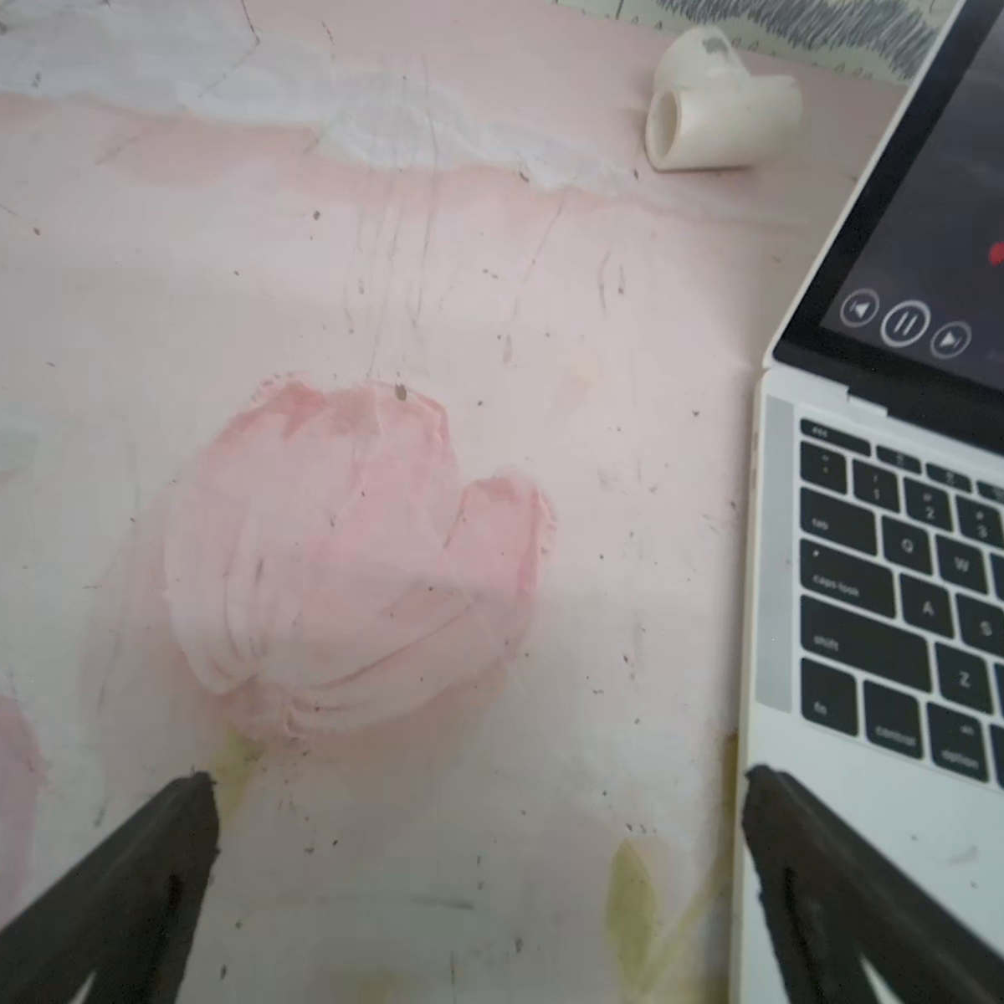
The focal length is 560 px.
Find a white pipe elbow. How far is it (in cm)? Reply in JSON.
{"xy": [721, 105], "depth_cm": 24.5}
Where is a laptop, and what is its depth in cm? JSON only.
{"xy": [991, 609], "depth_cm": 17.9}
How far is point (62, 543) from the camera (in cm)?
15.1
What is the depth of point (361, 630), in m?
0.15
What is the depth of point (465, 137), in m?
0.26
